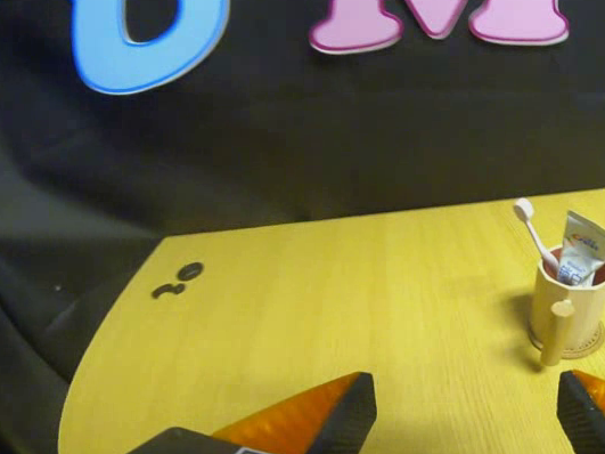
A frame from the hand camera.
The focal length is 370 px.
deeper object, the wooden desktop @ (377, 302) vs the round coaster @ (596, 341)	wooden desktop
viewer distance to the cup @ (581, 299) (m)	0.23
point-to-point distance the cup @ (581, 299)–the wooden desktop @ (377, 302) (m)	0.24
deeper of the surface at (436, 443) and the surface at (251, 296)	surface at (251, 296)
further back: the surface at (469, 419) or the surface at (220, 147)	surface at (220, 147)
